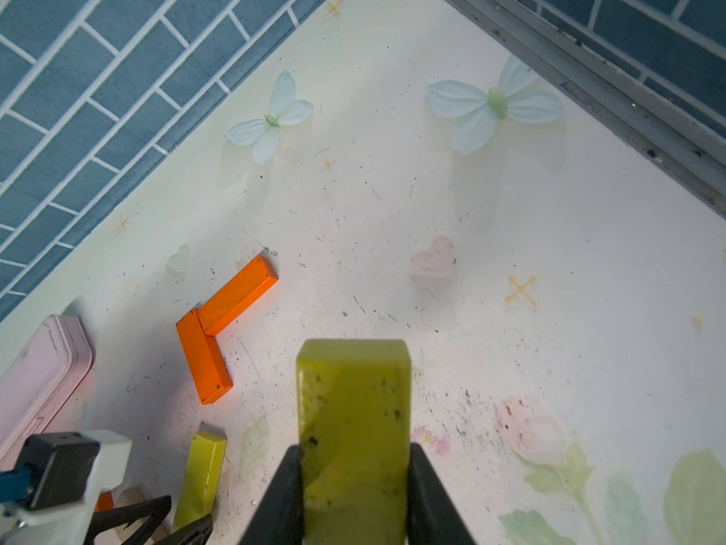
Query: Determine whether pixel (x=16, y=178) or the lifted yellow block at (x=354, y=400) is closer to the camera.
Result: Of the two, pixel (x=16, y=178) and the lifted yellow block at (x=354, y=400), the one nearest the camera is the lifted yellow block at (x=354, y=400).
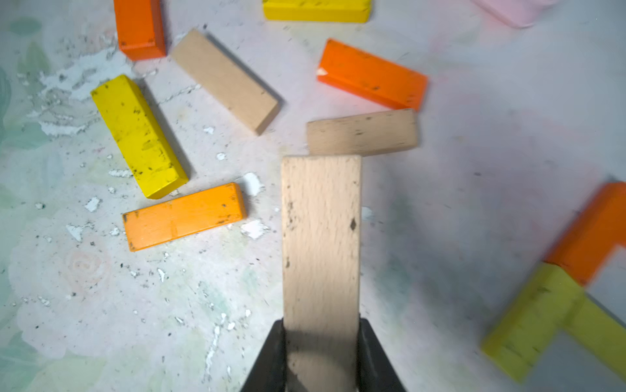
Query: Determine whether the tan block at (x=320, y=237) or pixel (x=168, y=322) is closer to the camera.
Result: Of the two, the tan block at (x=320, y=237) and pixel (x=168, y=322), the one nearest the camera is the tan block at (x=320, y=237).
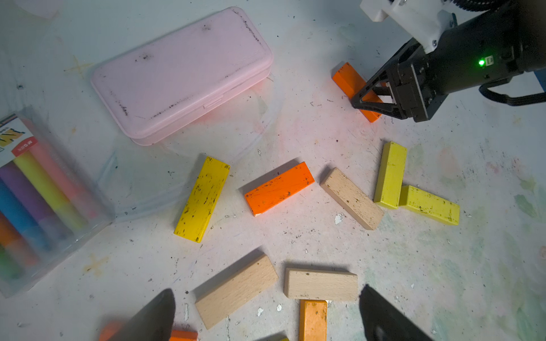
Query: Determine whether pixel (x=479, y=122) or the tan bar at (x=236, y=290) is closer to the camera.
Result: Of the two, pixel (x=479, y=122) and the tan bar at (x=236, y=290), the one nearest the camera is the tan bar at (x=236, y=290).
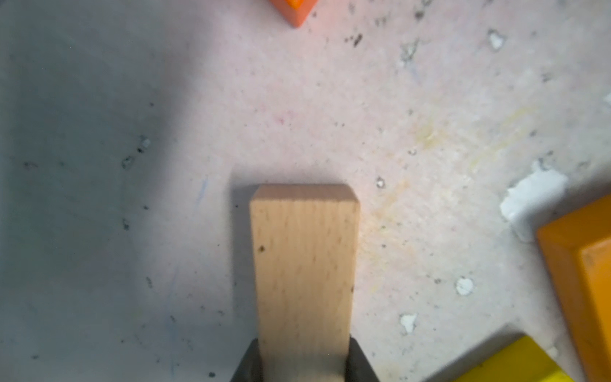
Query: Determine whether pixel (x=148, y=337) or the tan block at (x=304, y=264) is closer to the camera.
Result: Of the two, pixel (x=148, y=337) and the tan block at (x=304, y=264), the one nearest the camera is the tan block at (x=304, y=264).
